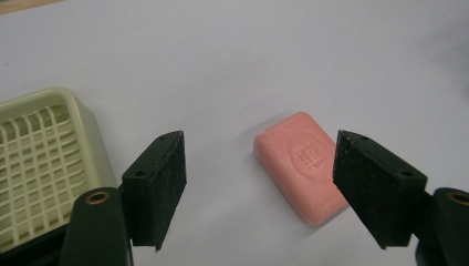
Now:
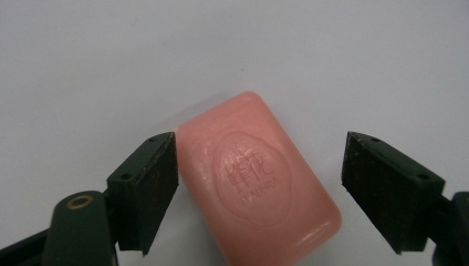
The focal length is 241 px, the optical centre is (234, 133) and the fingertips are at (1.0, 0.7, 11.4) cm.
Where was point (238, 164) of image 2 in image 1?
[303, 150]
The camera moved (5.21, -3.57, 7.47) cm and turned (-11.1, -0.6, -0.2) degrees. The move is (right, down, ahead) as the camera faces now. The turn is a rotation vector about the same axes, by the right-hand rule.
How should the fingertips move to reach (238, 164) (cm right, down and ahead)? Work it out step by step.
Match in image 1: (303, 150)
Lens distortion: small
Corrected for the turn = (303, 150) rotated by (11.1, 0.6, 0.2) degrees = (306, 103)
Shift in x = 306 - 238 = 68 px
Pixels from centre = 306 - 234 = 72 px
Depth = (focal length · move right - pixels from centre · move ahead) / shift = (241 · 5.21 - 72 · 7.47) / 68 = (1255.61 - 537.84) / 68 = 717.77 / 68 = 10.6 cm
Right of the camera = (x - centre x) · depth / focal length = (238 - 234) · 10.6 / 241 = 0.2 cm
Down from the camera = (y - centre y) · depth / focal length = (164 - 133) · 10.6 / 241 = 1.4 cm
Offset = (right, down, depth) - fingertips = (0.2, 1.4, 10.6) - (1.0, 0.7, 11.4) = (-0.8, 0.7, -0.8) cm
Would closing now pinch that exact spot? yes
